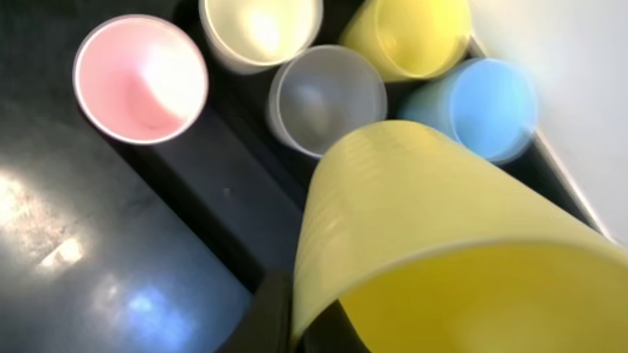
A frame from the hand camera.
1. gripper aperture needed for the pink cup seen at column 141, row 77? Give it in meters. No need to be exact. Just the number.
0.07
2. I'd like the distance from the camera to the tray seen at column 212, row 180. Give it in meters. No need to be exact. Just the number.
0.31
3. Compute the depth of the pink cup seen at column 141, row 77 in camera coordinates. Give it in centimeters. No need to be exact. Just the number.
24
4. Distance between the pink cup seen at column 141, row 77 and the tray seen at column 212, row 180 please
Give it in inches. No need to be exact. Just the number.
4
